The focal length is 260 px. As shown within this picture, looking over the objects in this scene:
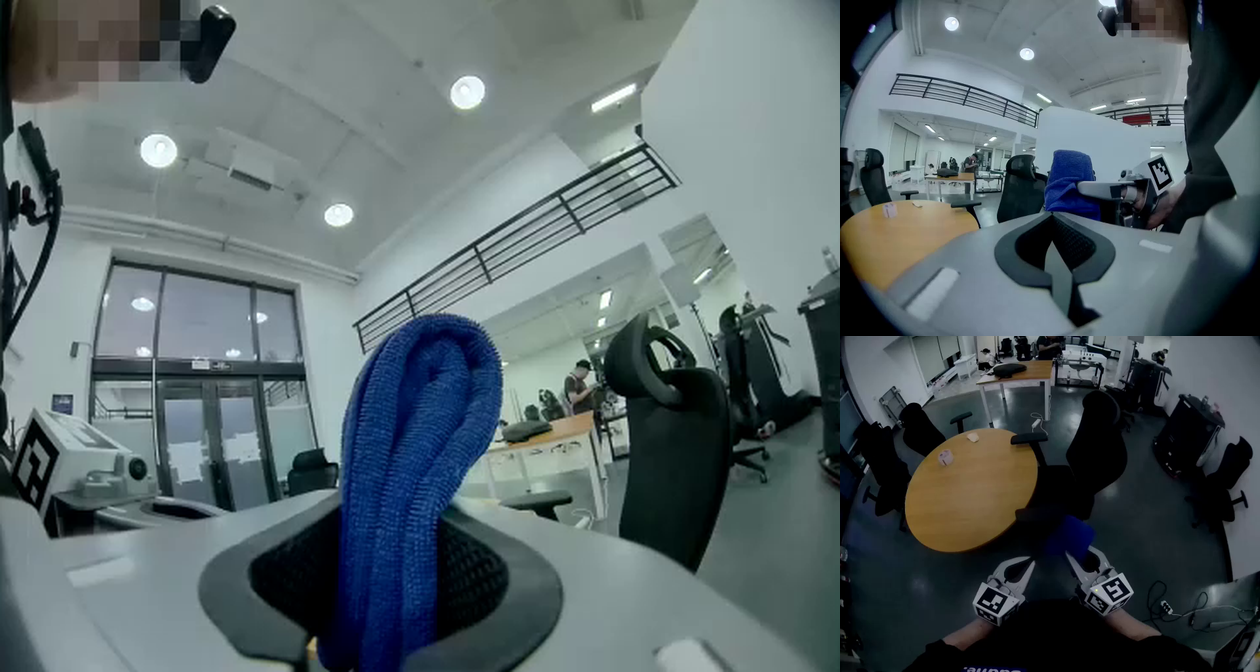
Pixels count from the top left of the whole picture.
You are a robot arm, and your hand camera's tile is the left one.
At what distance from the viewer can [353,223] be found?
522.0cm

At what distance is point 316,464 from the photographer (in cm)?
196.6

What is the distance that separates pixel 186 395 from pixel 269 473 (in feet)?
5.960

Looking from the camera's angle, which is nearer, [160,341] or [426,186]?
[160,341]

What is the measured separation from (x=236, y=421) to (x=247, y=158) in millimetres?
3994

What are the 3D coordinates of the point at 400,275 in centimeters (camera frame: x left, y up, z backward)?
(38.9, 126.5, -522.9)

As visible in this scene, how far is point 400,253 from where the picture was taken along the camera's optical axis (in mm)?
5328

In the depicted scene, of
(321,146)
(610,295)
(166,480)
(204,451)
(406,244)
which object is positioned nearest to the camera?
(166,480)

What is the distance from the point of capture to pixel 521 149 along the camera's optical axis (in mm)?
3938

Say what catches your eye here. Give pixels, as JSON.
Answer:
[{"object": "cloth", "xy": [416, 450]}]

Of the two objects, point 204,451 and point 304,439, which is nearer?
point 204,451

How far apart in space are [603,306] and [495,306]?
2672mm

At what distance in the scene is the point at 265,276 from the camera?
441.7 cm

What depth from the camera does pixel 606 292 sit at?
13.197ft

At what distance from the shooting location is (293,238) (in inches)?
191.40

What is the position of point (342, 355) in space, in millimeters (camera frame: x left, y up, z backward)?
(1650, -386, -5285)

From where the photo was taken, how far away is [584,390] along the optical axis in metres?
3.148

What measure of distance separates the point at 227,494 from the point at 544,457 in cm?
577.8
